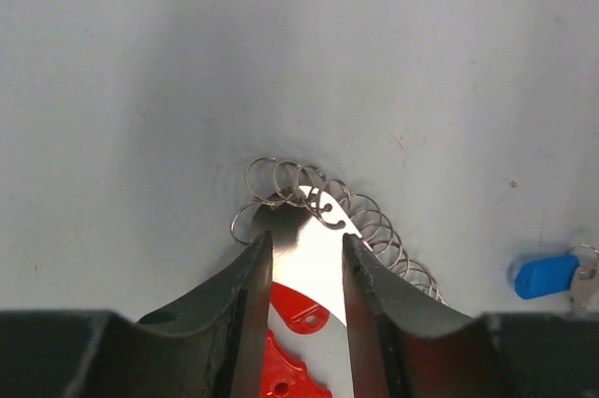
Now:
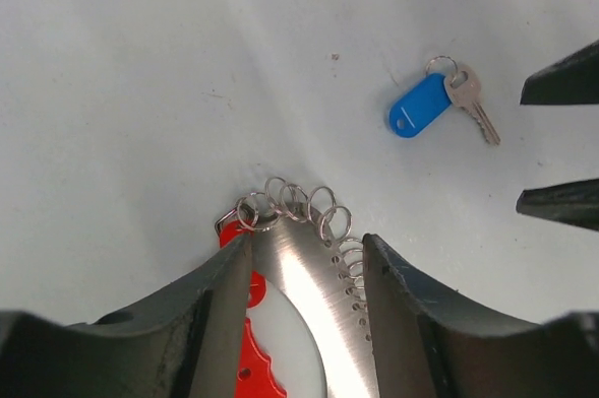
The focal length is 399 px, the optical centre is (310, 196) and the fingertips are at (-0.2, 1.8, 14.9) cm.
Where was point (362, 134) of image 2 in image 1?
[485, 266]
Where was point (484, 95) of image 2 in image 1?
[593, 301]
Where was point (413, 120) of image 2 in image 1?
[534, 285]
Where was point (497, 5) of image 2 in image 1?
out of view
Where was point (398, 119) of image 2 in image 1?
[525, 277]
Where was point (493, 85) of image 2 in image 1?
out of view
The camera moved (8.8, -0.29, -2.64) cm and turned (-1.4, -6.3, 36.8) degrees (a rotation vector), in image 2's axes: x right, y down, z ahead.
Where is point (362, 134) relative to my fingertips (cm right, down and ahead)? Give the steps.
Match in image 1: (485, 266)
Lens distortion: small
With the camera's turn undone = (485, 266) rotated by (1.4, 6.3, -36.8) degrees = (542, 121)
Disparity in x = 542 − 362 = 180 px
Pixels from centre = 542 − 310 = 232 px
Depth = (focal length × move right − pixels from centre × move ahead) / disparity = (399 × 8.8 − 232 × (-2.64)) / 180 = (3511.2 − (-612.48)) / 180 = 4123.68 / 180 = 22.9 cm
Right of the camera = (x − centre x) × depth / focal length = (362 − 310) × 22.9 / 399 = 3.0 cm
Down from the camera = (y − centre y) × depth / focal length = (134 − 196) × 22.9 / 399 = -3.6 cm
Offset = (right, down, depth) − fingertips = (3.0, -3.6, 22.9) − (-0.2, 1.8, 14.9) = (3.2, -5.4, 8.0) cm
Between the fingers? no
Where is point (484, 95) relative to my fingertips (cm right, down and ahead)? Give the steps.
Match in image 1: (593, 301)
Lens distortion: small
With the camera's turn undone = (593, 301) rotated by (1.4, 6.3, -36.8) degrees = (667, 78)
Disparity in x = 667 − 484 = 183 px
Pixels from centre = 667 − 310 = 357 px
Depth = (focal length × move right − pixels from centre × move ahead) / disparity = (399 × 8.8 − 357 × (-2.64)) / 183 = (3511.2 − (-942.48)) / 183 = 4453.68 / 183 = 24.3 cm
Right of the camera = (x − centre x) × depth / focal length = (484 − 310) × 24.3 / 399 = 10.6 cm
Down from the camera = (y − centre y) × depth / focal length = (95 − 196) × 24.3 / 399 = -6.2 cm
Offset = (right, down, depth) − fingertips = (10.6, -6.2, 24.3) − (-0.2, 1.8, 14.9) = (10.8, -8.0, 9.4) cm
Between the fingers? no
